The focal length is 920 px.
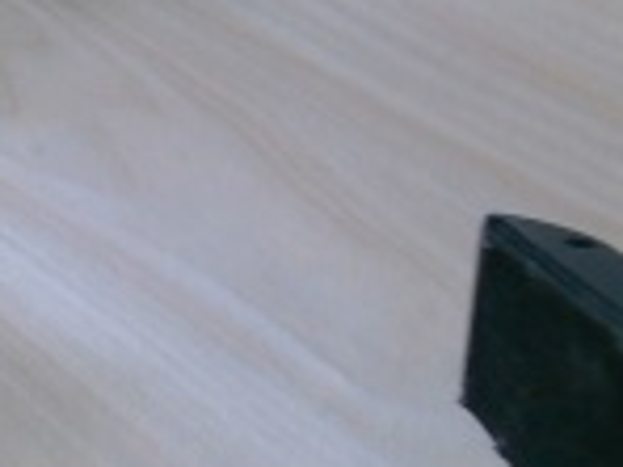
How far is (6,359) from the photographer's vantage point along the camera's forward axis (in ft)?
0.615

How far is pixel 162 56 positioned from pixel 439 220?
3.22 inches

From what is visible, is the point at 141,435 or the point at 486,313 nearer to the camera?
the point at 486,313

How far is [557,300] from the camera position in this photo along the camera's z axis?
3.53 inches

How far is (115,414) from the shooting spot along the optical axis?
18.1 centimetres

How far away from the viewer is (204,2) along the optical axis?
0.794ft

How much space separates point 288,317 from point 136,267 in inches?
1.39

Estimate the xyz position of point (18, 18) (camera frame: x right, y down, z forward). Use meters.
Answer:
(-0.080, -0.059, 0.242)

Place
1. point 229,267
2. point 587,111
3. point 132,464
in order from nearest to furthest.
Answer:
point 132,464 < point 229,267 < point 587,111

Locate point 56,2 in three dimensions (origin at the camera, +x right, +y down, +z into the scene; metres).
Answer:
(-0.070, -0.064, 0.244)

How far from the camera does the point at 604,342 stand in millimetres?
83

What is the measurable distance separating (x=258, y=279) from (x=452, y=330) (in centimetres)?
4.0

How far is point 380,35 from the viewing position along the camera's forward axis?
0.233m

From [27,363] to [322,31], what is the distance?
0.364 feet

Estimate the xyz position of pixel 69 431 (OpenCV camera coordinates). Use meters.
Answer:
(-0.049, 0.040, 0.180)

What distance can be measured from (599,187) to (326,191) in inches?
2.20

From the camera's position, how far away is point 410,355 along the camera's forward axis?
0.188m

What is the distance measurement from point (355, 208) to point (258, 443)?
57mm

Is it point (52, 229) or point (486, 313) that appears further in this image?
point (52, 229)

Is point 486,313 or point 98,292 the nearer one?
point 486,313

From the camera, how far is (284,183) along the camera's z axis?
21.1 centimetres

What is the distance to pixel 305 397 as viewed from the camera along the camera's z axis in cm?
18.4

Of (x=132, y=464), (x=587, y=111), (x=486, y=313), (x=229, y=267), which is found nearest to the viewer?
(x=486, y=313)
